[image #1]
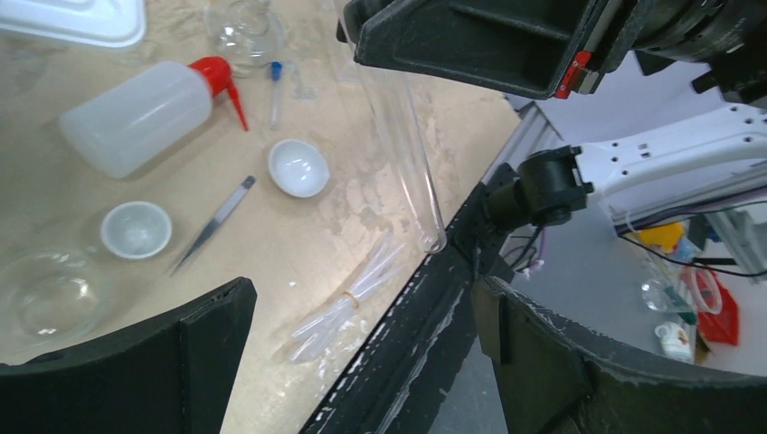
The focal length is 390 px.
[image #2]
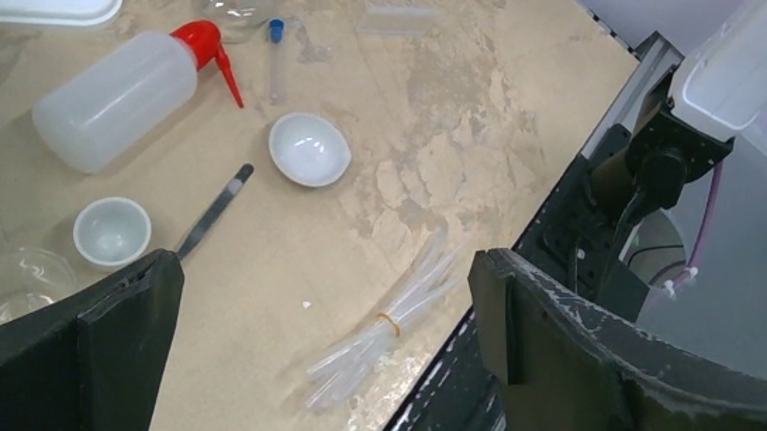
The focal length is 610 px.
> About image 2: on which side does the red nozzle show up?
left
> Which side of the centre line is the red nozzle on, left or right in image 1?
left
